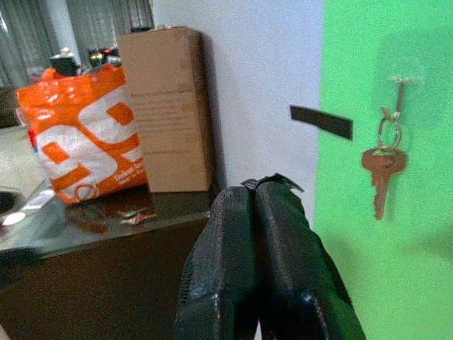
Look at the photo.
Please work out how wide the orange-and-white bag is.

Around 281 millimetres across.

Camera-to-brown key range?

About 201 millimetres.

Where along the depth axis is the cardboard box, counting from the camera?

Approximately 686 millimetres.

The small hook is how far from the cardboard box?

Somewhere around 572 millimetres.

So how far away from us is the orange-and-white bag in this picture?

735 millimetres or so.

